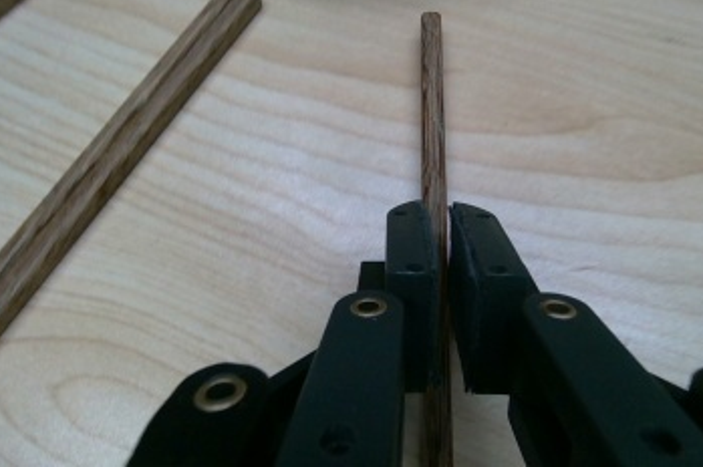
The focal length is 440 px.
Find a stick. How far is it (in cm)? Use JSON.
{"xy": [25, 262], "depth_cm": 11.2}
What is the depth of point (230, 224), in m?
0.122
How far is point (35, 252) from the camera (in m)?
0.113
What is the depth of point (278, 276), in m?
0.115
